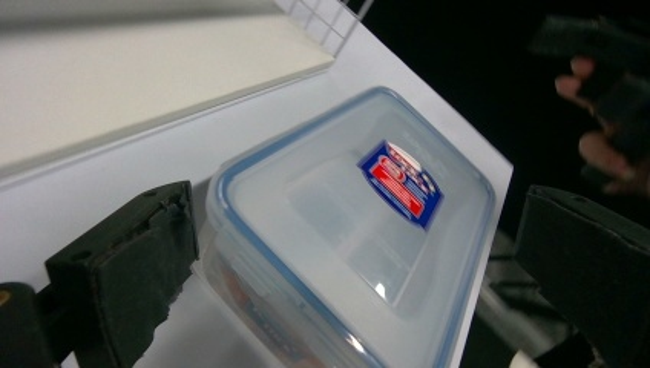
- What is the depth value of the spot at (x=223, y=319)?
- 16.8 cm
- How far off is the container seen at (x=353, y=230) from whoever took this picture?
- 15.2 cm
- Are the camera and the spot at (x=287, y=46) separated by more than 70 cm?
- No
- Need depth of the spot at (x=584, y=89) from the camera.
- 25.5 cm
